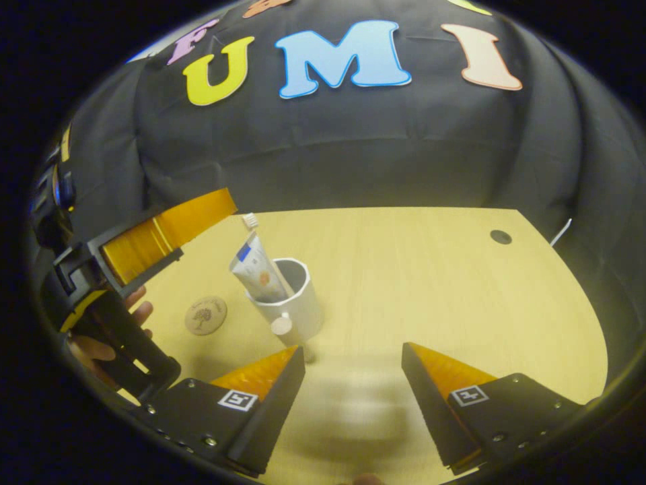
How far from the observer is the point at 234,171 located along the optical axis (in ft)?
2.156

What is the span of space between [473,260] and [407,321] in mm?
189

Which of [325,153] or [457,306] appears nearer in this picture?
[457,306]

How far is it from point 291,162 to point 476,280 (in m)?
0.568

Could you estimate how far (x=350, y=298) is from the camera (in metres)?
0.314

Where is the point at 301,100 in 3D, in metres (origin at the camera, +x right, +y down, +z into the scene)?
(-0.076, -0.437, 0.469)

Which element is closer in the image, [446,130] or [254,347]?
[254,347]

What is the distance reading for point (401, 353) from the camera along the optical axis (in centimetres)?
21.8

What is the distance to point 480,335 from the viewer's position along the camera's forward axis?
7.98 inches

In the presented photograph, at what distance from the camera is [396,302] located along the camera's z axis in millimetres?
288

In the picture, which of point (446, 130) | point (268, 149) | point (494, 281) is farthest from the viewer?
point (268, 149)

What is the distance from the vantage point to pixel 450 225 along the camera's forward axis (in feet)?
1.382

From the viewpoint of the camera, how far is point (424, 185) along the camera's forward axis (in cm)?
51.2

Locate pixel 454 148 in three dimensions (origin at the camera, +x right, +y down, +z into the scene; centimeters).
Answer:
(32.1, -27.6, 42.5)

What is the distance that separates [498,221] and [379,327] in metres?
0.420

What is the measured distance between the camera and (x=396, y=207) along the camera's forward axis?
0.536 metres

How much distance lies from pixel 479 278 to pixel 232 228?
60.8 centimetres

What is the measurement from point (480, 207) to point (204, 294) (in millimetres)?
721

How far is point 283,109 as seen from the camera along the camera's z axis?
1.629 feet

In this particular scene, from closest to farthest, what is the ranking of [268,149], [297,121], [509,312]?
[509,312]
[297,121]
[268,149]

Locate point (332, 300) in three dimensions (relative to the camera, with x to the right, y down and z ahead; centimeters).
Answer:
(1.2, 10.0, 31.8)

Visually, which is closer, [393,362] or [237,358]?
[393,362]

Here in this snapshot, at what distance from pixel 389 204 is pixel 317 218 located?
0.682 ft
